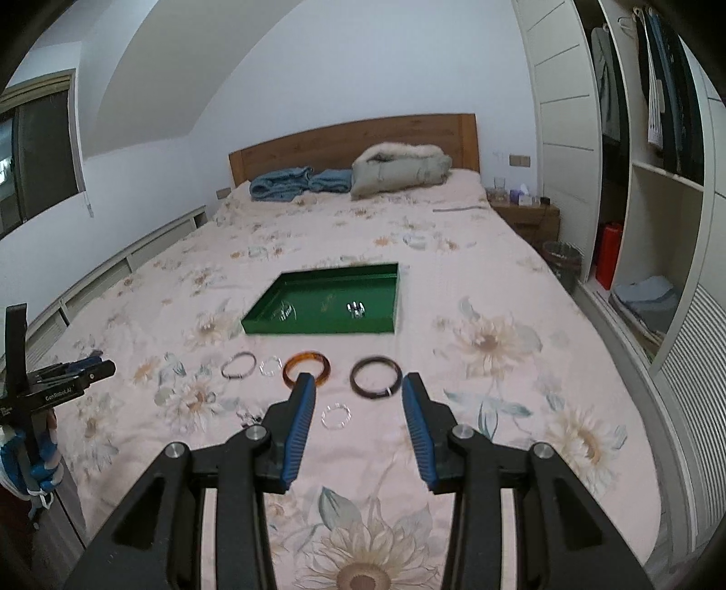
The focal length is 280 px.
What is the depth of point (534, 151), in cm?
146.0
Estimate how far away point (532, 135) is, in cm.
139.7
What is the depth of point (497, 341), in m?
0.40
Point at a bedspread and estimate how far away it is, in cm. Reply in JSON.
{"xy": [497, 343], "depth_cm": 39.7}
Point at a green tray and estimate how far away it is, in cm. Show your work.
Location: (308, 302)
Endpoints: (258, 299), (396, 298)
Size in pixels = sqrt((396 - 258)^2 + (299 - 298)^2) = 138 px
Real size ≈ 30.6 cm
Distance = focal length * real size / size in pixels = 280 * 30.6 / 138 = 62.1 cm
